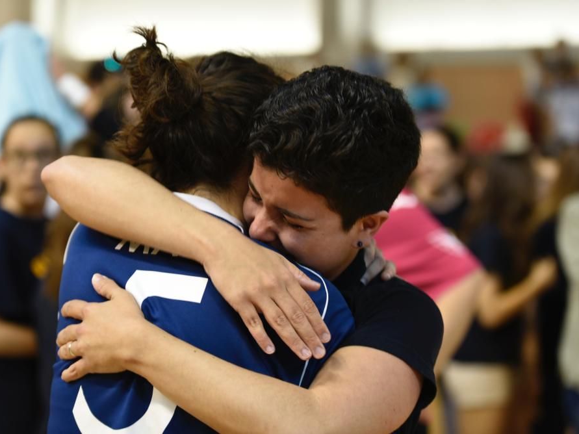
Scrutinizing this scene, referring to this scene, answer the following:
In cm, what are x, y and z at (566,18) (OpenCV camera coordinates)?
(352, -252, 1071)

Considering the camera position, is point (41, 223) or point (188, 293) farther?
point (41, 223)

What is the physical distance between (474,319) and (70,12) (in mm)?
8256

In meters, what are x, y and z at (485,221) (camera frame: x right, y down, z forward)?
(0.96, 0.02, 4.13)

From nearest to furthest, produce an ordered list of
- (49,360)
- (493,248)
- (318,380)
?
(318,380)
(49,360)
(493,248)

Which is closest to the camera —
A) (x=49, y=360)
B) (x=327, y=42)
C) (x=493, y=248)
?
(x=49, y=360)

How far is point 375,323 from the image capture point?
122 centimetres

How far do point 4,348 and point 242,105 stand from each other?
198 centimetres

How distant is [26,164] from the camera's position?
3.28 m

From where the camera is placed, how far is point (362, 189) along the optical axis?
1.25 meters

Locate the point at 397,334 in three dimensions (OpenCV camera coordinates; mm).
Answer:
(153, 168, 1201)

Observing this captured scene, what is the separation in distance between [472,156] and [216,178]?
4789 mm

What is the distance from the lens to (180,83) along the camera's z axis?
128 centimetres

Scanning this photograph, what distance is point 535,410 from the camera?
4029 millimetres

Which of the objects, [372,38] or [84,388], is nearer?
[84,388]

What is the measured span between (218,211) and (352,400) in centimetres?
37

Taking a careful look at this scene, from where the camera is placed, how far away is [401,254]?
225 centimetres

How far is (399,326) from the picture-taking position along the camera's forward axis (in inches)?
47.9

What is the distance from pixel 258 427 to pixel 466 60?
10047 mm

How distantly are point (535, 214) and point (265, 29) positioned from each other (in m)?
7.54

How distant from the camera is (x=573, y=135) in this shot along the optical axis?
8128mm

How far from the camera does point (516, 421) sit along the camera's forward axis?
4041mm

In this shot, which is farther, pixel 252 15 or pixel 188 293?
pixel 252 15
